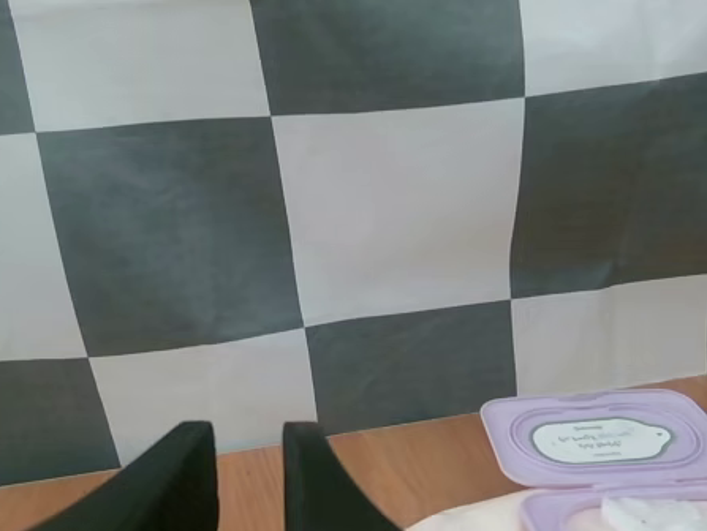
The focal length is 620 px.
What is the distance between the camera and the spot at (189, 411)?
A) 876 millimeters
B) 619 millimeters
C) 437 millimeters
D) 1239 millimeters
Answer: C
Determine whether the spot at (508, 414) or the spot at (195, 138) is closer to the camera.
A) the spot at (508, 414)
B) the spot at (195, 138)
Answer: A
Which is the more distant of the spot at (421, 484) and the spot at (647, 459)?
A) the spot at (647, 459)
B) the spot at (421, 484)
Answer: B
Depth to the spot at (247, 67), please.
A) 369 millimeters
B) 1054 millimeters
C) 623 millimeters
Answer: A
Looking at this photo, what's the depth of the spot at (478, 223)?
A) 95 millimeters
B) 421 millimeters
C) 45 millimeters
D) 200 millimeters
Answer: B
